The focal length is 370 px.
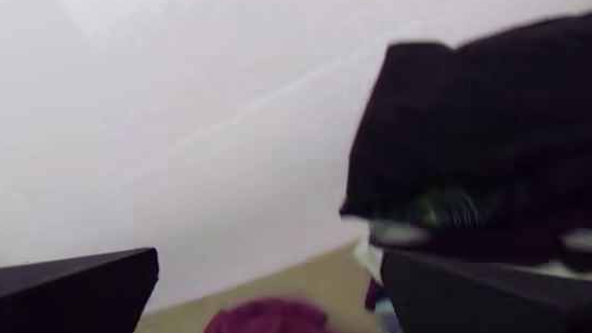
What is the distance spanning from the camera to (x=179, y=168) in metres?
0.51

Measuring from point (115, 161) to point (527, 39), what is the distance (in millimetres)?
522

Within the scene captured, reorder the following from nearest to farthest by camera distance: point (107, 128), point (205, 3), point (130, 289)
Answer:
1. point (130, 289)
2. point (205, 3)
3. point (107, 128)

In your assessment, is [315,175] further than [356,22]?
Yes

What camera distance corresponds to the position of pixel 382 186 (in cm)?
28.0

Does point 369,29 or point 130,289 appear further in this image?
point 369,29

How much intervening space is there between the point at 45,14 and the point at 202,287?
48.1 cm

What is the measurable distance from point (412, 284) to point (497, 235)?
0.18 m

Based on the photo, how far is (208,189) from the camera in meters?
0.53

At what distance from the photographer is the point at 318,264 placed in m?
0.52

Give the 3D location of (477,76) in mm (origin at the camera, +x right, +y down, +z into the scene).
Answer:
(136, -67, 249)

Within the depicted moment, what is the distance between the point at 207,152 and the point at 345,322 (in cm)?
29.0

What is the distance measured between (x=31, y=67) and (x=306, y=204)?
45.3cm

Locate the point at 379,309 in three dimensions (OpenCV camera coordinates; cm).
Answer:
(9.4, 15.9, 38.6)

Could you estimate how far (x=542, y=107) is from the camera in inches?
7.95

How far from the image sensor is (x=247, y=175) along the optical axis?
0.53 meters

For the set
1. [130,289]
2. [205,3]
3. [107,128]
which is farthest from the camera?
[107,128]

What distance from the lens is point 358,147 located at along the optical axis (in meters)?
0.30

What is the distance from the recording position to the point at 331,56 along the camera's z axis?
0.45m

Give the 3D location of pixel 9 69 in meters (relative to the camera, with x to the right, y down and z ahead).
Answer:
(-0.408, -0.140, 0.402)

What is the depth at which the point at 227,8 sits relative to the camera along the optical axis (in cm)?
40.9

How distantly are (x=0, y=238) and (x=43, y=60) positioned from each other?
1.341ft

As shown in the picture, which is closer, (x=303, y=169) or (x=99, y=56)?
(x=99, y=56)
